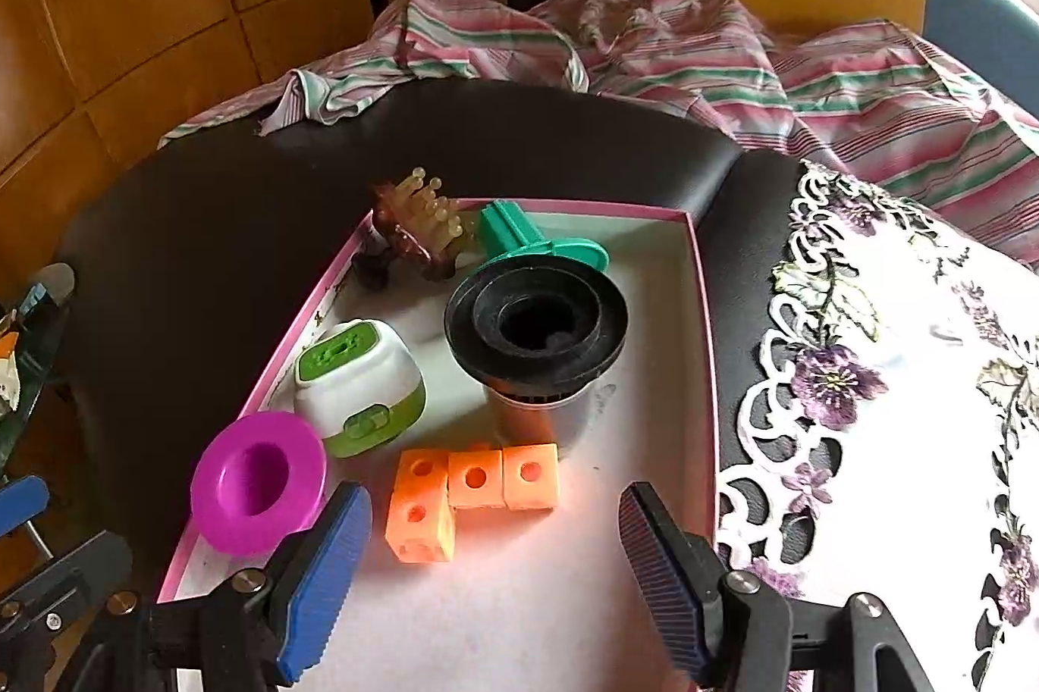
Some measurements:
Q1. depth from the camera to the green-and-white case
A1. About 16.1 centimetres.

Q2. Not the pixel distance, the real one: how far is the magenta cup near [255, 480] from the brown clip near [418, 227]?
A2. About 14.1 centimetres.

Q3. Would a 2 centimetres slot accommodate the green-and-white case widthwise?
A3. No.

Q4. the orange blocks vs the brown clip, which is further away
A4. The brown clip.

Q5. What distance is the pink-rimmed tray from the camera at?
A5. About 18.4 centimetres.

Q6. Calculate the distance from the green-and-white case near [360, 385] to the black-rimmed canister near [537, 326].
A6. About 6.6 centimetres.

